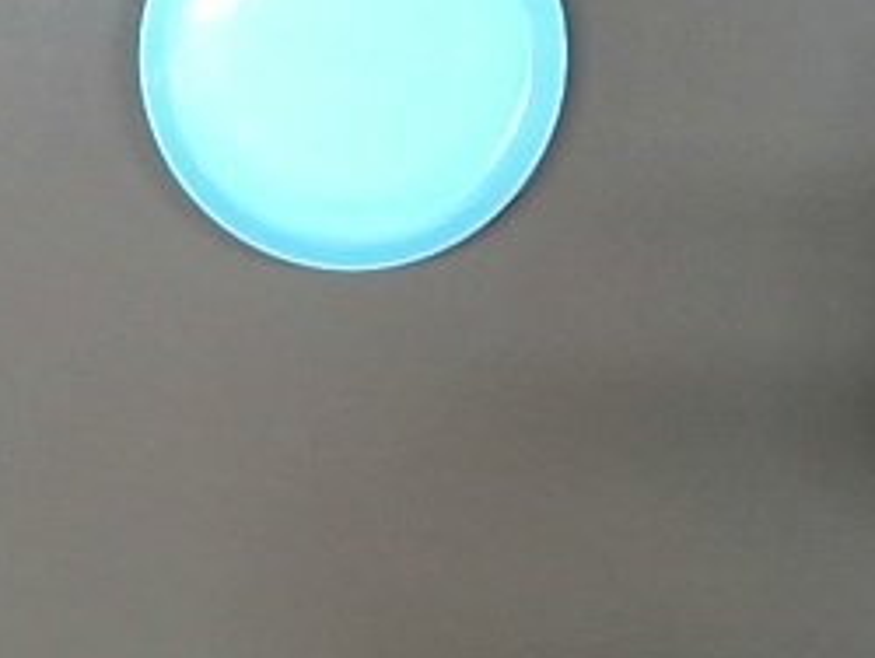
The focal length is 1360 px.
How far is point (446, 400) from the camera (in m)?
0.63
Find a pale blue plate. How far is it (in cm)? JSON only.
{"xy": [351, 33], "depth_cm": 60.0}
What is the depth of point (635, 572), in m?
0.63
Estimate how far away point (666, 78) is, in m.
0.60
